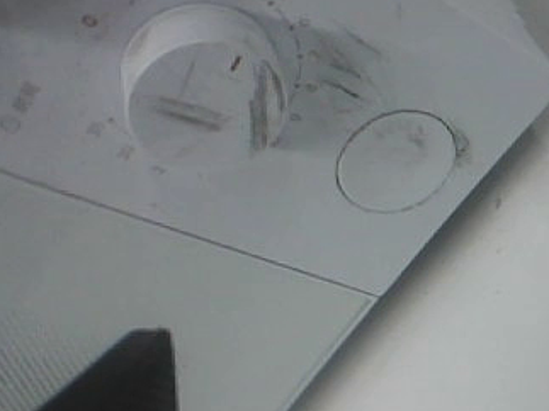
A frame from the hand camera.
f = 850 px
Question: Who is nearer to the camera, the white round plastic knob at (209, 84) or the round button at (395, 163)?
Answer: The white round plastic knob

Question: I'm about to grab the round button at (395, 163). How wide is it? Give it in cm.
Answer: About 3.5 cm

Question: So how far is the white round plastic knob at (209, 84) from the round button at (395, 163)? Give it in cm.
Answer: About 6.8 cm

